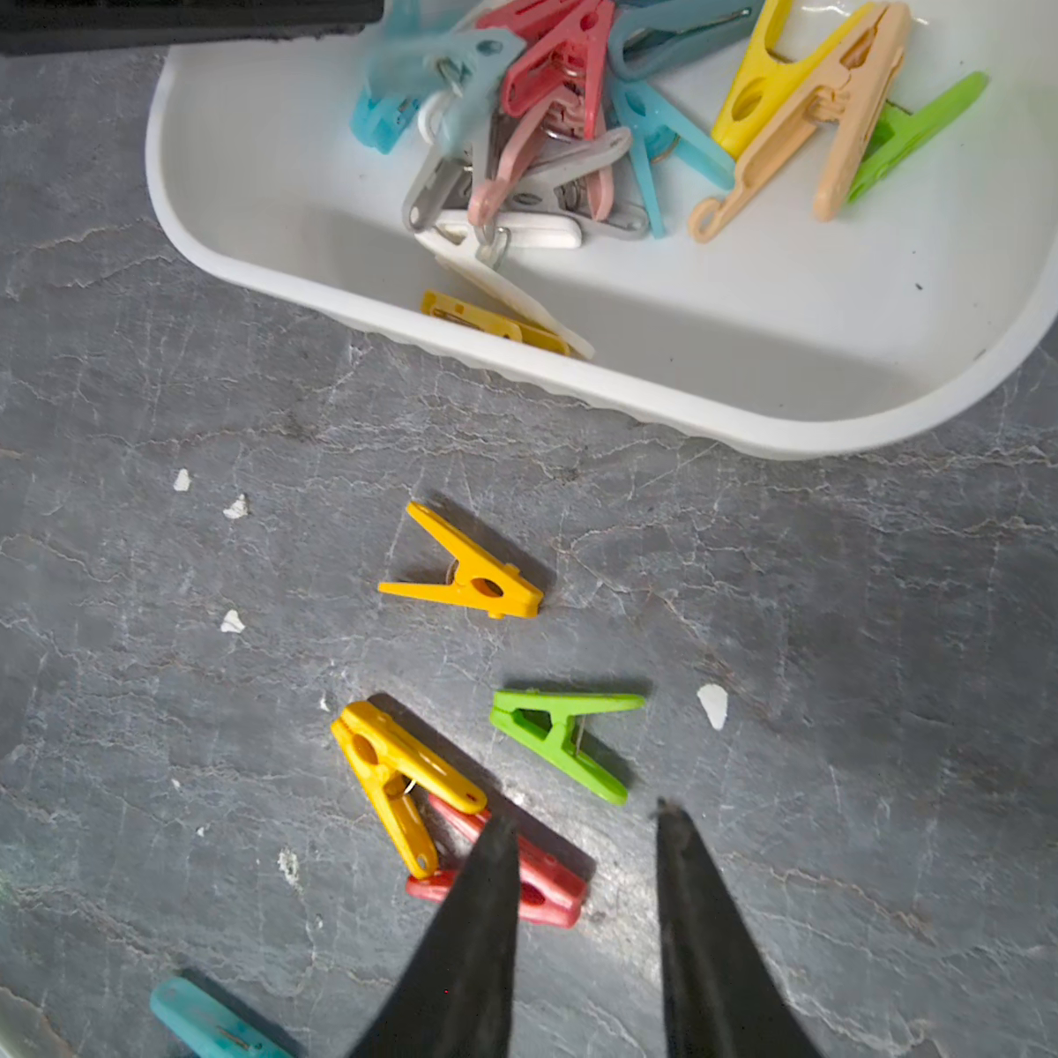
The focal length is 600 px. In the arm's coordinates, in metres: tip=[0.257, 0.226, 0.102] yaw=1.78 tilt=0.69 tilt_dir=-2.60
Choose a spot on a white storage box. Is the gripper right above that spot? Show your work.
White storage box: at (633, 403)
Going straight down, the gripper lands at: (655, 746)
Offset right in the image ≈ 0.005 m (measured parallel to the ground, though from here the point appears left of the landing spot)
Offset up in the image ≈ 0.079 m
Image right, in the arm's axes = (cos(yaw), sin(yaw)) = (cos(1.78), sin(1.78)) = (-0.208, 0.978)
Image up, in the arm's axes = (-sin(yaw), cos(yaw)) = (-0.978, -0.208)
Move = offset right × image right + offset up × image up = 0.005 × (-0.208, 0.978) + 0.079 × (-0.978, -0.208) = (-0.078, -0.012) m
New position = tip + move = (0.257, 0.226) + (-0.078, -0.012) = (0.179, 0.214) m
Distance to move = √((-0.078)² + (-0.012)²) = 0.079 m
Lined up (within 0.02 m)? 0.079 ≥ 0.02, so no
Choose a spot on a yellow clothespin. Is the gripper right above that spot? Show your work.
Yellow clothespin: at (463, 577)
Going straight down, the gripper lands at: (655, 746)
Offset right in the image ≈ -0.060 m
Offset up in the image ≈ 0.049 m
Image right, in the arm's axes = (cos(yaw), sin(yaw)) = (cos(1.78), sin(1.78)) = (-0.208, 0.978)
Image up, in the arm's axes = (-sin(yaw), cos(yaw)) = (-0.978, -0.208)
Move = offset right × image right + offset up × image up = -0.060 × (-0.208, 0.978) + 0.049 × (-0.978, -0.208) = (-0.035, -0.069) m
New position = tip + move = (0.257, 0.226) + (-0.035, -0.069) = (0.222, 0.157) m
Distance to move = √((-0.035)² + (-0.069)²) = 0.077 m
Lined up (within 0.02 m)? 0.077 ≥ 0.02, so no
